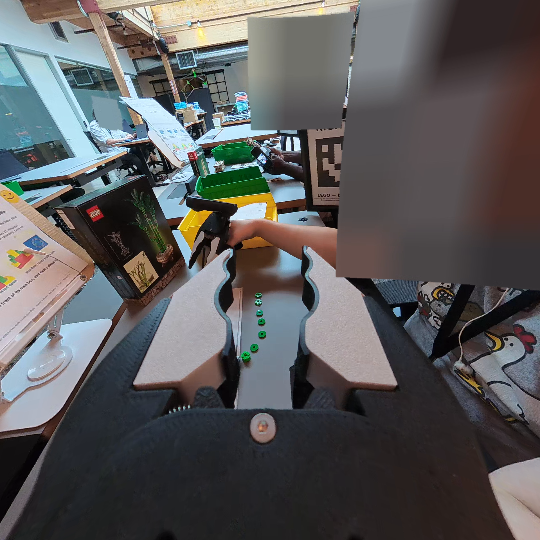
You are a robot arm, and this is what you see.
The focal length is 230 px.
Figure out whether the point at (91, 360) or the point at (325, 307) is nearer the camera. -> the point at (325, 307)
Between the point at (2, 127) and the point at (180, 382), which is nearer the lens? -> the point at (180, 382)
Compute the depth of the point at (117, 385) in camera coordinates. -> 62 millimetres
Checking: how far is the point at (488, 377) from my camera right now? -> 297 millimetres
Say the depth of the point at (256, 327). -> 472 millimetres
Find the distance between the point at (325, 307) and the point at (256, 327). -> 402 millimetres
